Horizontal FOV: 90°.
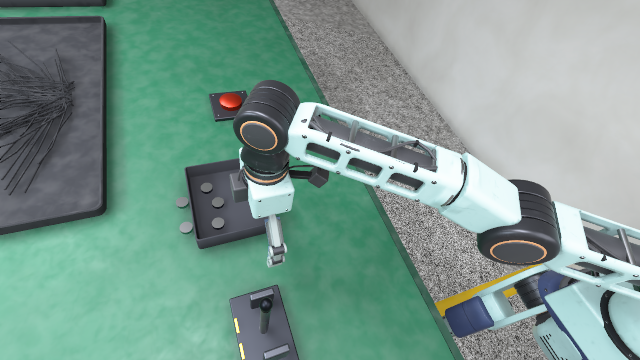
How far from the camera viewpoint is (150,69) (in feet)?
3.629

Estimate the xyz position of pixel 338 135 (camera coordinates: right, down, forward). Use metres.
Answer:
(0.021, -0.051, 0.368)

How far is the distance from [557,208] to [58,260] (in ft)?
3.060

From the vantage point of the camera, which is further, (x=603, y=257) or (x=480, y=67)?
(x=480, y=67)

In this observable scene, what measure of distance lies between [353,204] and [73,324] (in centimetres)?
68.3

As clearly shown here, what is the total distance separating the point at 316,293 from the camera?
74.8cm

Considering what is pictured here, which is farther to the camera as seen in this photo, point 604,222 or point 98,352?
point 98,352

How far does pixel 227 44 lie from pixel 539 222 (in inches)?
48.51

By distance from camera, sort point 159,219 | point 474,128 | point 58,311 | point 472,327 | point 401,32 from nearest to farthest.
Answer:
1. point 58,311
2. point 159,219
3. point 472,327
4. point 474,128
5. point 401,32

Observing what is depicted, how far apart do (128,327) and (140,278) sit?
0.328 feet

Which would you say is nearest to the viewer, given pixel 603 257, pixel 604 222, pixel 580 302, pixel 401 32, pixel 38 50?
pixel 603 257

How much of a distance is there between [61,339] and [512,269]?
1.962 m

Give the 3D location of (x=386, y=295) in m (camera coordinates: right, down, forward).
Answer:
(0.161, 0.279, 0.772)

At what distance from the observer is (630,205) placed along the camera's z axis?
1470 mm

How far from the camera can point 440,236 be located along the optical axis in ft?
6.002

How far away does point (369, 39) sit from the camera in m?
2.986

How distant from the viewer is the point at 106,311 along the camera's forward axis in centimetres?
65.7

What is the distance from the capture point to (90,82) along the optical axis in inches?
39.90

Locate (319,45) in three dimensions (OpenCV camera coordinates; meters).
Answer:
(-0.004, -1.172, 2.788)

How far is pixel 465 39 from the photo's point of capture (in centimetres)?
214.2

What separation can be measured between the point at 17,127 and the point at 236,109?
1.883 ft

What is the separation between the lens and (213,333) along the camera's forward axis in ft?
2.181
